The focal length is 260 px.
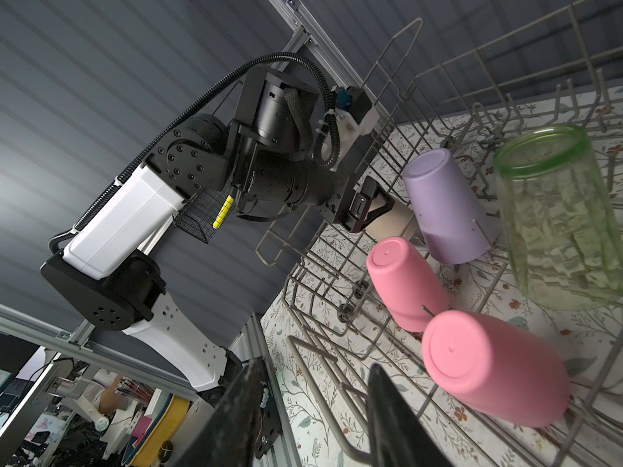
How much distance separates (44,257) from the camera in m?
0.650

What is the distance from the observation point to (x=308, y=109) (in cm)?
24.6

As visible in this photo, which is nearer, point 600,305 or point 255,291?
point 600,305

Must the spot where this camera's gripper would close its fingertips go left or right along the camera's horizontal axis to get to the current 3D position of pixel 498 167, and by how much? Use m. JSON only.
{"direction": "right", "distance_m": 0.157}

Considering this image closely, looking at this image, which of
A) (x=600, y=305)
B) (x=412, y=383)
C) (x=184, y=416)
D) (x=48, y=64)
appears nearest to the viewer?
(x=600, y=305)

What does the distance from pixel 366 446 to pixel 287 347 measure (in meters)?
0.298

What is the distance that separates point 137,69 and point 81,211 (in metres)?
0.351

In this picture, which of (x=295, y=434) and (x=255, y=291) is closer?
(x=295, y=434)

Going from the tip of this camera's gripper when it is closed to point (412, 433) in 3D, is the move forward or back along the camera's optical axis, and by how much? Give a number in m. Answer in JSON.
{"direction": "back", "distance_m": 0.032}

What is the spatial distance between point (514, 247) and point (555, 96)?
14.43 inches

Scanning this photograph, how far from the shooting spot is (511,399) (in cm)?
19.0

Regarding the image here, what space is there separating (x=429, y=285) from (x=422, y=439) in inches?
10.93

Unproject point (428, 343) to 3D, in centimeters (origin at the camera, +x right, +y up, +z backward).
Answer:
(9.9, -8.6, -22.2)

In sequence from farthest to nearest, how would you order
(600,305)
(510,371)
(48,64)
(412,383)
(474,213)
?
1. (48,64)
2. (412,383)
3. (474,213)
4. (600,305)
5. (510,371)

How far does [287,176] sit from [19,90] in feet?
2.327

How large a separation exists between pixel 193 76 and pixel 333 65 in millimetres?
392

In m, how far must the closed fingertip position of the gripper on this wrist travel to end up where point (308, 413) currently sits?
0.447

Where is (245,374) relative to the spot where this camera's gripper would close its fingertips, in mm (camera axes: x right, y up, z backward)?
(-24, 6, 9)

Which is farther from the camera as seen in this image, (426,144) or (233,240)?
(233,240)

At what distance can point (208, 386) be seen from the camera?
48.9 centimetres

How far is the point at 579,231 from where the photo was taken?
0.199 metres

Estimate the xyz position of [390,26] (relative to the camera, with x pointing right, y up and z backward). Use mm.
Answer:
(174, 428, -569)

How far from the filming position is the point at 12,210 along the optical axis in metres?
0.611

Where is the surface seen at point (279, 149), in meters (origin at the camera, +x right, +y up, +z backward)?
(-0.032, 0.078, -0.259)

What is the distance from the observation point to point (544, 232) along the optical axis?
0.206m

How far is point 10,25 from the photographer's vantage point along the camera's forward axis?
0.544 metres

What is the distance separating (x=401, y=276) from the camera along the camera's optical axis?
300 mm
